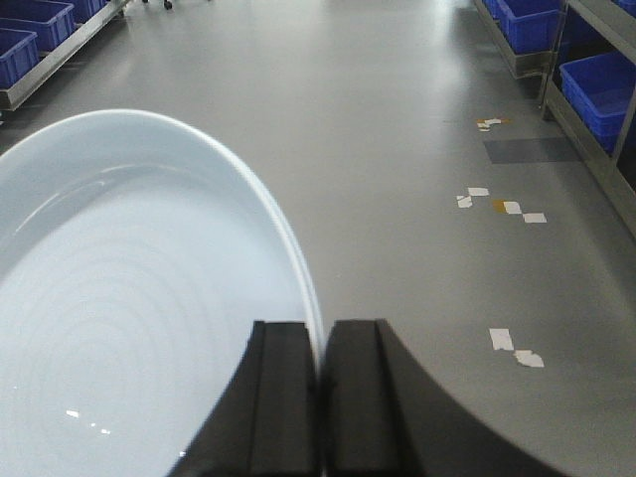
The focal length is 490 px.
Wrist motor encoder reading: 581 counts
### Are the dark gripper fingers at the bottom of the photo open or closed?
Closed or nearly closed

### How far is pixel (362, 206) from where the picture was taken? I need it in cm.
180 cm.

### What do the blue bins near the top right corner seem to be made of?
They seem to be made of plastic.

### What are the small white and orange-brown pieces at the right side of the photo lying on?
They are lying on the smooth grey floor.

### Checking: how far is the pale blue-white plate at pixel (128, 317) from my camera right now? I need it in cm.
19 cm.

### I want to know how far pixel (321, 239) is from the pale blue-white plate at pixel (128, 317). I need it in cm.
148 cm.

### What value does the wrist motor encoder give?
The wrist motor encoder reads 581 counts.

